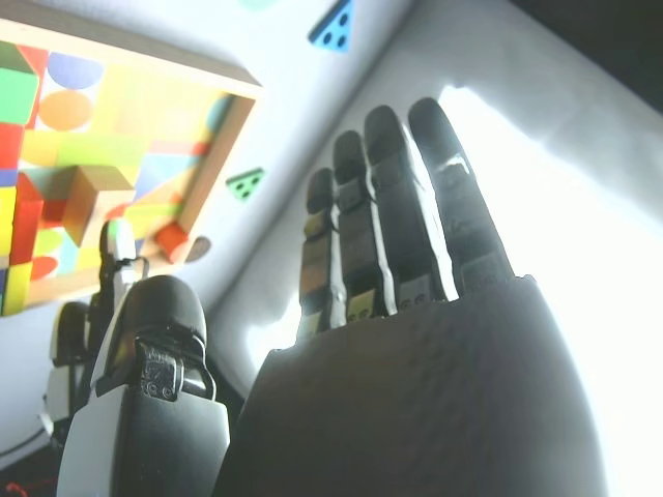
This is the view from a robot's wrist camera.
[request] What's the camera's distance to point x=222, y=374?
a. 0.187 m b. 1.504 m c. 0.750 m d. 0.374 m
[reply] c
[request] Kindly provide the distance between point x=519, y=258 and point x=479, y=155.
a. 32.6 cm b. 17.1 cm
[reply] b
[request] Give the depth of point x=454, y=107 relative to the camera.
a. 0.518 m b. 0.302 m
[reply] a
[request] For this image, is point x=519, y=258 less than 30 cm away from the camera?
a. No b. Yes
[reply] a
